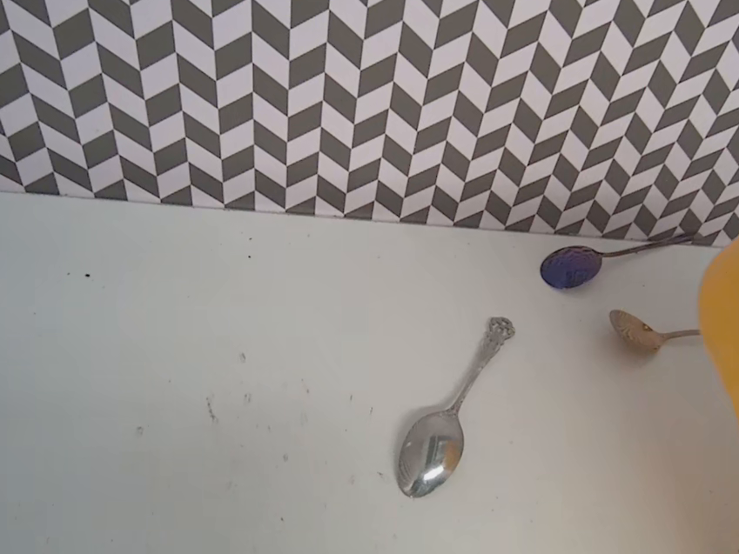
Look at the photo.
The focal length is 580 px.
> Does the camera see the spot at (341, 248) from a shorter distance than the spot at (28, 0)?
no
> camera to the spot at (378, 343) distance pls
approximately 0.423 m
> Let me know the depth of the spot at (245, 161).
approximately 0.489 m
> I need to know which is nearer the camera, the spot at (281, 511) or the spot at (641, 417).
the spot at (281, 511)
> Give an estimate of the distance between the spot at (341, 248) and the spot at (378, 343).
approximately 0.095 m
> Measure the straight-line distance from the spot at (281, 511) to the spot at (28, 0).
approximately 0.343 m
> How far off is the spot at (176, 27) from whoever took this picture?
approximately 0.419 m
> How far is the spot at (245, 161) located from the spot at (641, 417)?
approximately 0.357 m
